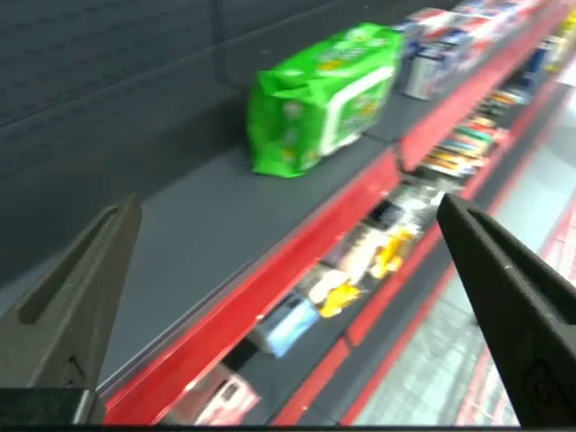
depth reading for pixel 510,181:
171 cm
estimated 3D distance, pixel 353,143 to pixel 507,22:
51 cm
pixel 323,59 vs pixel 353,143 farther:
pixel 353,143
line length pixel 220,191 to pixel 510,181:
165 cm
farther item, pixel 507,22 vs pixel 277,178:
pixel 507,22
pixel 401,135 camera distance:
50 cm
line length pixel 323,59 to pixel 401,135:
15 cm
